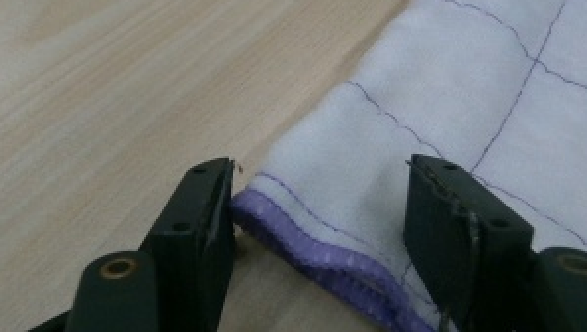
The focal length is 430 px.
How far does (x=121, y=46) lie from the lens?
0.133 meters

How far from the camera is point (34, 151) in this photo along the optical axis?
0.383 feet

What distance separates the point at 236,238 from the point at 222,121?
4.2cm

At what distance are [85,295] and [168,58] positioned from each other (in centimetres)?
8.9

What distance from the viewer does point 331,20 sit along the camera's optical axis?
0.465ft

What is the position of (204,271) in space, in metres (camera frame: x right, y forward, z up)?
(-0.015, 0.070, -0.017)

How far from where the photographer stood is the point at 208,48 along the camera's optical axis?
0.441 feet

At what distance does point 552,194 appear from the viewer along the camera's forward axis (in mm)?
115

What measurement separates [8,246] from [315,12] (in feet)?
0.368

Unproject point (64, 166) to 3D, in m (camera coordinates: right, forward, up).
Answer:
(-0.062, 0.115, 0.000)

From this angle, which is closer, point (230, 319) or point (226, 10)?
point (230, 319)

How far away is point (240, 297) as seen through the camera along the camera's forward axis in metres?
0.104

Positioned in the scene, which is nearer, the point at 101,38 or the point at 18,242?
the point at 18,242

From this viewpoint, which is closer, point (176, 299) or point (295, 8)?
point (176, 299)

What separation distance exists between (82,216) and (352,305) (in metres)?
0.071

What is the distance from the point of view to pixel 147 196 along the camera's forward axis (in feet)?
0.370

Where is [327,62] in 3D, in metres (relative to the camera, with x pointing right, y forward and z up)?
(0.010, 0.134, 0.033)

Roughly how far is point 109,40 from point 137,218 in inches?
2.39

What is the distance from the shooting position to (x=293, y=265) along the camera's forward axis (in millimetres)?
94

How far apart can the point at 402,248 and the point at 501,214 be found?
1.11 inches

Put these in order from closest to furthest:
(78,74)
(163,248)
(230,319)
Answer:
(163,248), (230,319), (78,74)

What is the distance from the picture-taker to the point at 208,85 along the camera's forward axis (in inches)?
5.06

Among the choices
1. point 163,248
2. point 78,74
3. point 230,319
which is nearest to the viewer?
point 163,248
